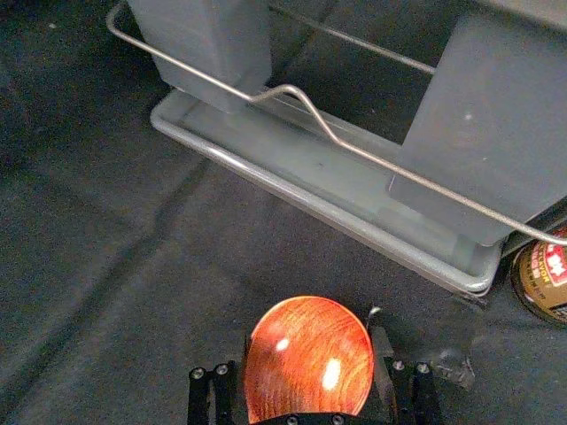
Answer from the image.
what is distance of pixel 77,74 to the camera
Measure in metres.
In camera coordinates, pixel 77,74 has a depth of 0.273 metres.
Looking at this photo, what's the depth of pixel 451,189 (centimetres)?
The camera sees pixel 451,189 at a depth of 14.7 centimetres.
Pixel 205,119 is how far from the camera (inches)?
Pixel 205,119 sits 9.6 inches from the camera.
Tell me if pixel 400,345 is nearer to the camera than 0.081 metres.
No.
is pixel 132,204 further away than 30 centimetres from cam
No.
